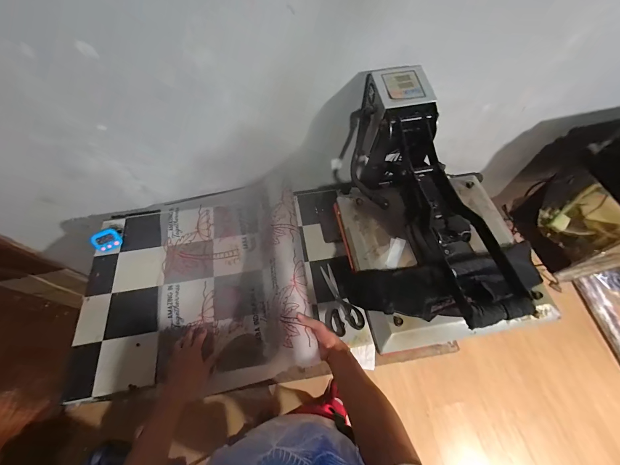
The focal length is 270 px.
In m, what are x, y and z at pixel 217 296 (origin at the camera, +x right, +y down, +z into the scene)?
(-0.260, 0.180, 0.752)

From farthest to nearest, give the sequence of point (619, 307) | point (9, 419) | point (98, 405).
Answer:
point (619, 307)
point (98, 405)
point (9, 419)

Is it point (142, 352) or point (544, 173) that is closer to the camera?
point (142, 352)

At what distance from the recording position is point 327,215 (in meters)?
0.886

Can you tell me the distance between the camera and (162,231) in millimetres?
850

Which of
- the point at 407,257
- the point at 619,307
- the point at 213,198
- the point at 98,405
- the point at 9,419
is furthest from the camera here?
the point at 619,307

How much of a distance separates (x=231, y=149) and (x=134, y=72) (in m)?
0.293

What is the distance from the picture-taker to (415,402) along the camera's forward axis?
131.7cm

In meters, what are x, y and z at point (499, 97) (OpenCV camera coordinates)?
(0.586, -0.419, 0.828)

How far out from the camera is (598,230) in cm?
91.0

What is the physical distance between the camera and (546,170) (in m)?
1.120

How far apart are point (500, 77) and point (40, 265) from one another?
82.25 inches

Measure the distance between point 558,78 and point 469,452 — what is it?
1.535 m

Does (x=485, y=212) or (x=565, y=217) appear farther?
(x=565, y=217)

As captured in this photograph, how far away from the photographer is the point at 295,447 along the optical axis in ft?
1.321

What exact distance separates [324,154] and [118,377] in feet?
2.776

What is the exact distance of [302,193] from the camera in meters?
0.928

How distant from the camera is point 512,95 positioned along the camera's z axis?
83.5 cm

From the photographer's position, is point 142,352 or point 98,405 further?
point 98,405

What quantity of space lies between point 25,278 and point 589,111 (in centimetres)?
255.2

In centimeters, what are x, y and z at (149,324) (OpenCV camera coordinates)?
(-42.9, 24.7, 71.6)

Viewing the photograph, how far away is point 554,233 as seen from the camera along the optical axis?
105.2 cm

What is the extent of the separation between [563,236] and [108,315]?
1.563 metres
